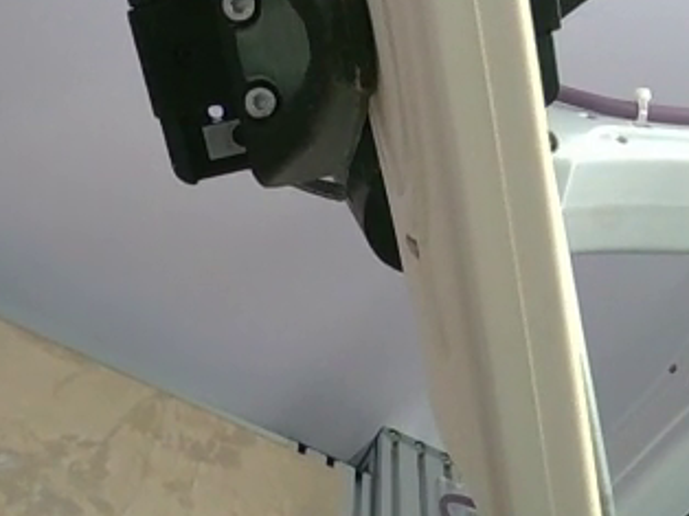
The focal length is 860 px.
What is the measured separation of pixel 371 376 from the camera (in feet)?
2.720

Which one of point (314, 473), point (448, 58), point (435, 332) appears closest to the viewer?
point (448, 58)

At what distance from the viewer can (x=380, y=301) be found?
0.796m

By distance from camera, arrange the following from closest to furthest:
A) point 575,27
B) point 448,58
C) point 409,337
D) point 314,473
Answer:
point 448,58, point 575,27, point 314,473, point 409,337

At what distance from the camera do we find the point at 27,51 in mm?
711

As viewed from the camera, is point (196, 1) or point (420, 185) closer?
point (420, 185)

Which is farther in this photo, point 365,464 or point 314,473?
point 365,464

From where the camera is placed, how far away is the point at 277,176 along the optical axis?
7.29 inches

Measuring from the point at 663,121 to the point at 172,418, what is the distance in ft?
1.632

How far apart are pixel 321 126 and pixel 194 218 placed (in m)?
0.617

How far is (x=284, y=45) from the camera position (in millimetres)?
186

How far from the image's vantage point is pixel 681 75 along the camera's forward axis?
70.7cm

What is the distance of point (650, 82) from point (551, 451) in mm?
677

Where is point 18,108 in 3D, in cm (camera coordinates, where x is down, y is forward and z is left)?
(-12.7, 73.0, 27.7)

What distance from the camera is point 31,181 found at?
0.753 m

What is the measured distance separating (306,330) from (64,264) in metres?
0.230

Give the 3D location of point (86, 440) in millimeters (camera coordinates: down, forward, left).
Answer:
(140, 652, 198)

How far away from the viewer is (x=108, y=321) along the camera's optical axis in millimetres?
802

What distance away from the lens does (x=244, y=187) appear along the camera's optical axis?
2.476 ft

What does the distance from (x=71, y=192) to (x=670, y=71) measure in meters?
0.518

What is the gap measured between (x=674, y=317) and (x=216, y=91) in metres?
0.686

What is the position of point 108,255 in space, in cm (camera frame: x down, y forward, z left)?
(-0.2, 77.8, 21.5)

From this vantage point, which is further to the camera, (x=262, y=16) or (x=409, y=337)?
(x=409, y=337)
